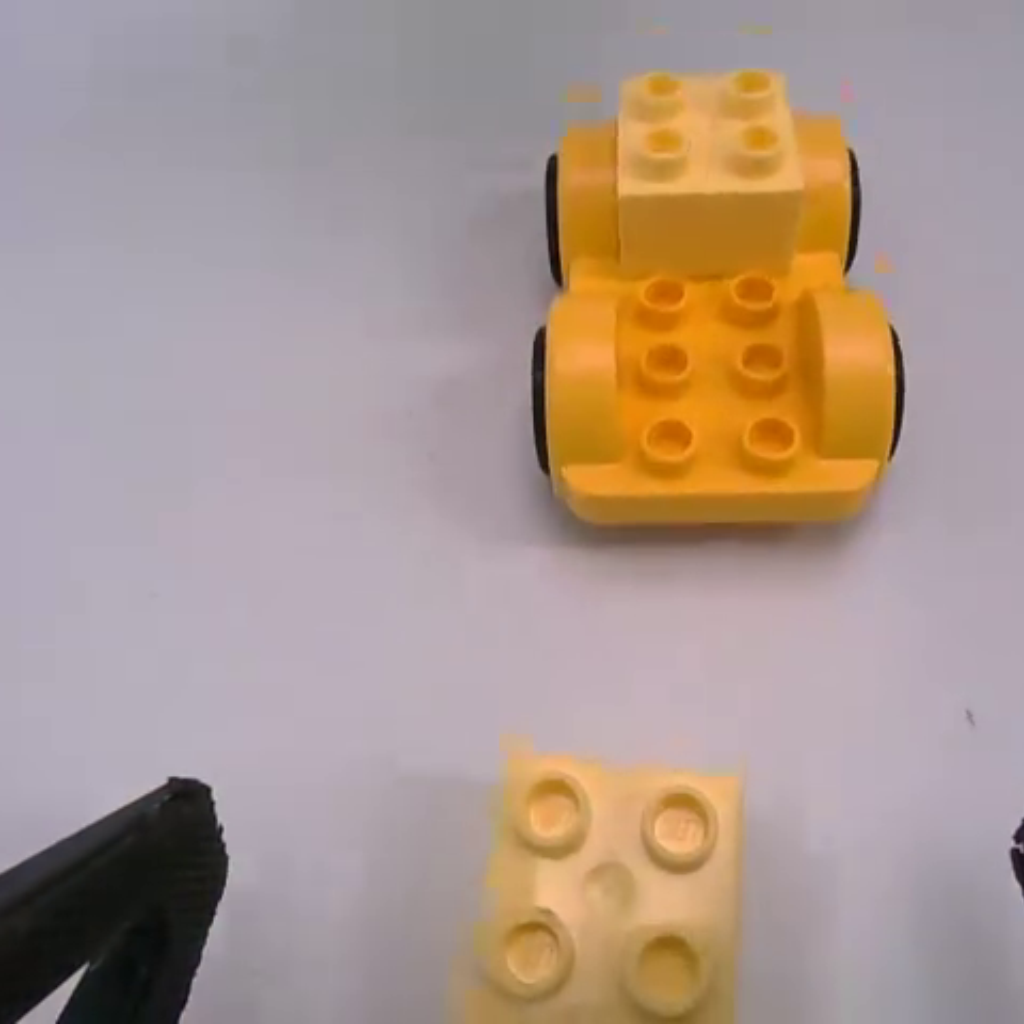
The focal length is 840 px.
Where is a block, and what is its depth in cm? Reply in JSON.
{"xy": [609, 926], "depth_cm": 9.9}
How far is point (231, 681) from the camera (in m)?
0.138
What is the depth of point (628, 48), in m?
0.228
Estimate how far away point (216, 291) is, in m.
0.185
